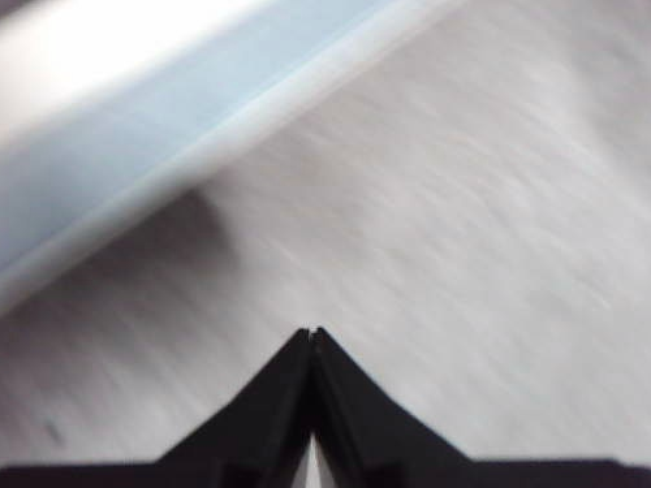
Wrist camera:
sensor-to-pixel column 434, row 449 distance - 3.2 inches
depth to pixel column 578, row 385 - 8.8 inches
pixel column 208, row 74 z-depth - 6.6 inches
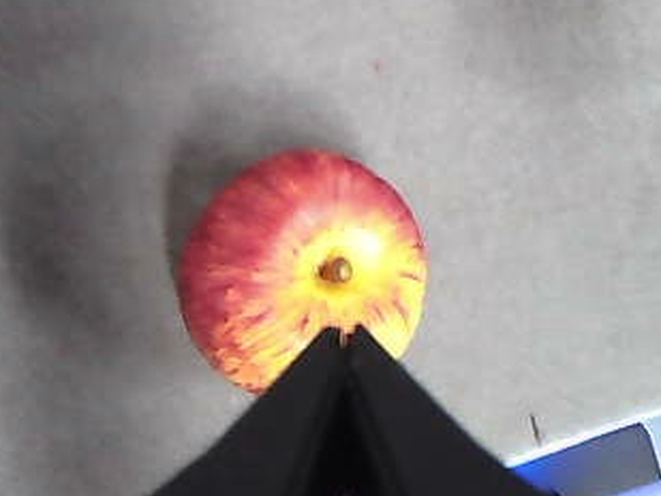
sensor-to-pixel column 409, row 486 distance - 3.5 inches
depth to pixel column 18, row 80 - 12.9 inches
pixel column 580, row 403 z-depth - 14.3 inches
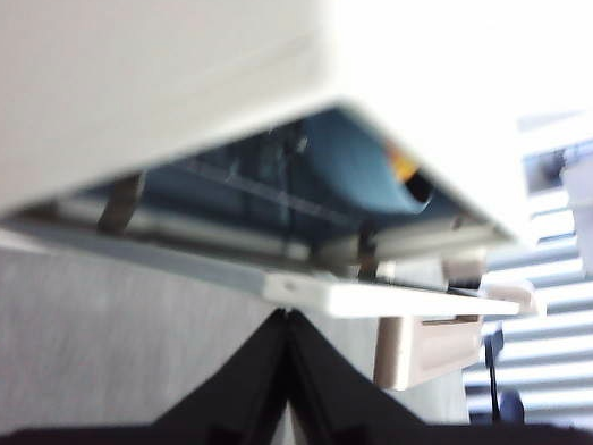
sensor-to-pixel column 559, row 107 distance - 47.5 inches
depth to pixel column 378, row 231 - 15.3 inches
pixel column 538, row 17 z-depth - 31.9 inches
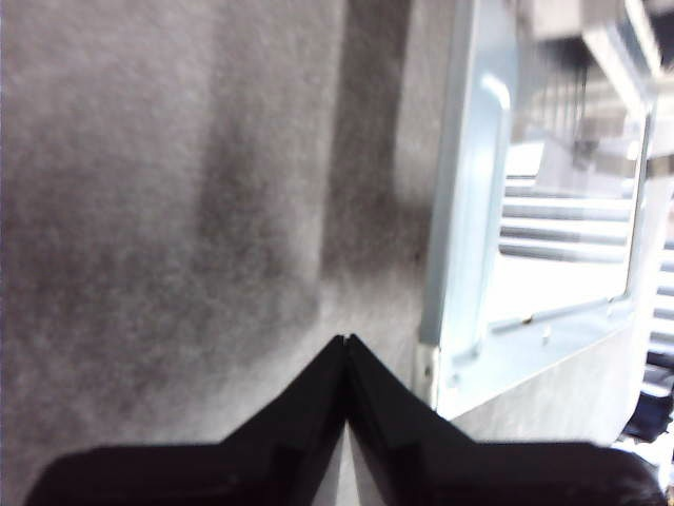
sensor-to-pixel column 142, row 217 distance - 4.1 inches
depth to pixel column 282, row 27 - 5.1 inches
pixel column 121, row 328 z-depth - 4.1 inches
